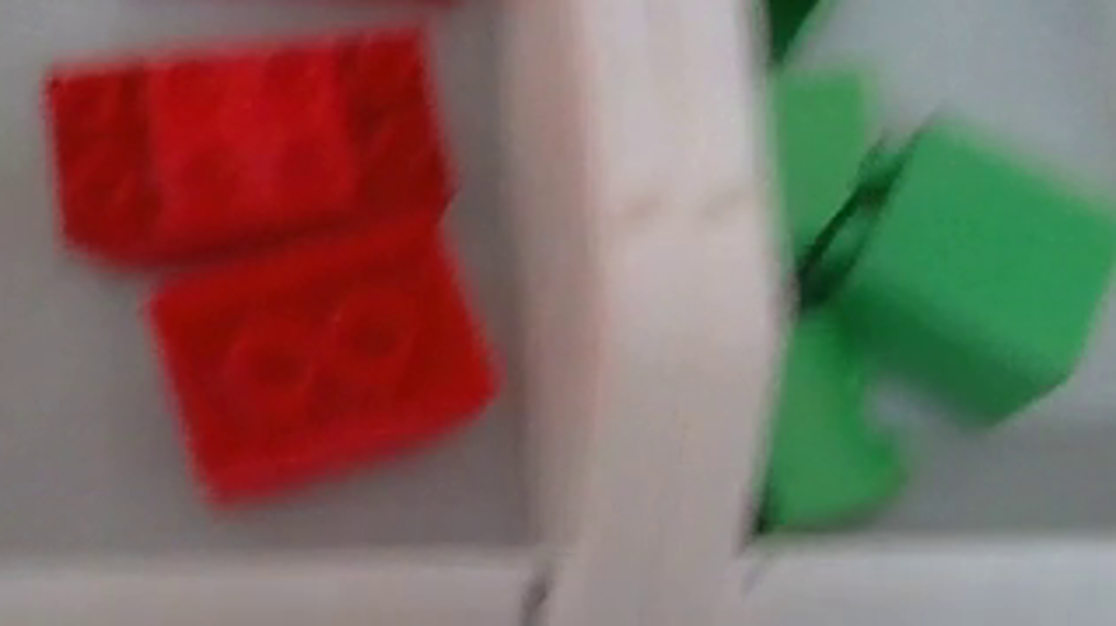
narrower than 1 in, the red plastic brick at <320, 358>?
No

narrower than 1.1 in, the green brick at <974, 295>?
No

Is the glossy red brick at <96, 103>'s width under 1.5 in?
Yes

